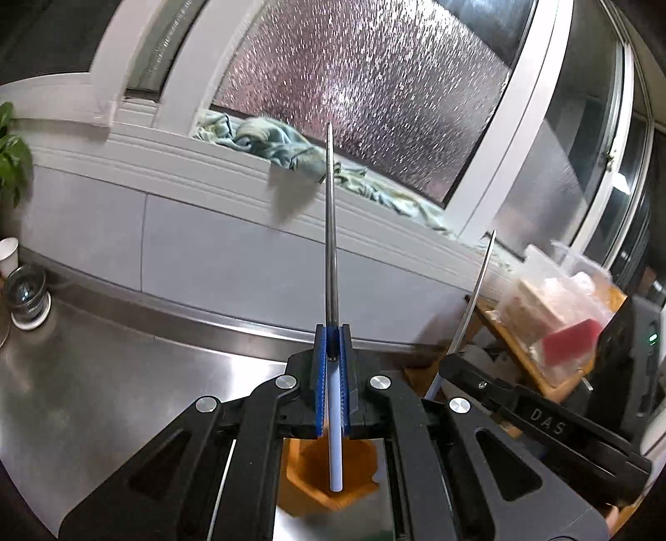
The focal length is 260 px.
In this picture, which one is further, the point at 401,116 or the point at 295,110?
the point at 401,116

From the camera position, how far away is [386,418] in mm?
65

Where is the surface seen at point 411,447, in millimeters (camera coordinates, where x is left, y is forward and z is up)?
(-19, 49, -43)

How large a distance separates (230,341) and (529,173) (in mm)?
565

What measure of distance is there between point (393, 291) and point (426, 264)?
0.196 feet

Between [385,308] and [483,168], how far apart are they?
26.1cm

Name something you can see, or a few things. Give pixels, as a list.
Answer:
- orange wooden holder (329,479)
- frosted window (366,83)

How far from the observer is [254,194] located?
23.6 centimetres

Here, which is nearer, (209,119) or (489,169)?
(209,119)

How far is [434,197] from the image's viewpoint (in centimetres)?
33.2

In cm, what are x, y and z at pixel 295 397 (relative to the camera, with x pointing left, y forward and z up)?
(1.2, 7.4, -4.1)

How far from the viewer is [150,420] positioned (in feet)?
0.608

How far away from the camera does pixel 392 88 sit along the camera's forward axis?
0.239 m

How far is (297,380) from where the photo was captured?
7.8cm

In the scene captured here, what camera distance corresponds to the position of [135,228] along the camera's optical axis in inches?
8.58

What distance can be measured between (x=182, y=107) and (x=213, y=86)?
0.120 ft

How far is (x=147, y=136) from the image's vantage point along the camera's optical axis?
17.3 cm

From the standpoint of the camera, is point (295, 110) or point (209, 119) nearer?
point (209, 119)
